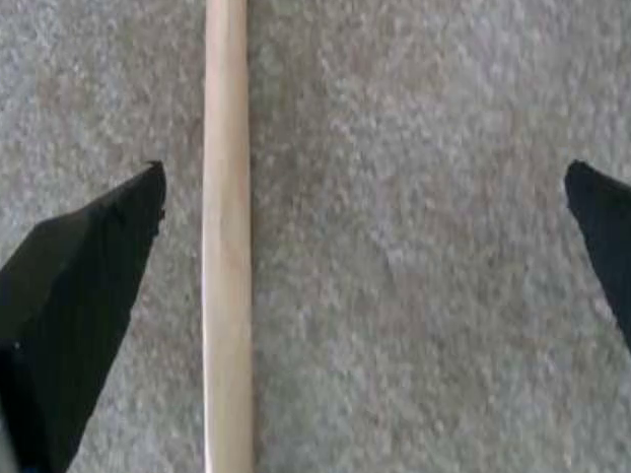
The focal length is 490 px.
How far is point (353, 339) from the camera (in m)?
0.155
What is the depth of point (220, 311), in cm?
16.0
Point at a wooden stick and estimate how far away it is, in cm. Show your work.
Location: (228, 224)
Endpoints: (203, 160), (248, 160)
Size in the image = 248 - 203 = 45 px
Real size ~ 1.5 cm
Distance = focal length * real size / size in the image = 490 * 1.5 / 45 = 16.3 cm
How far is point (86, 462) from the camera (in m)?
0.191
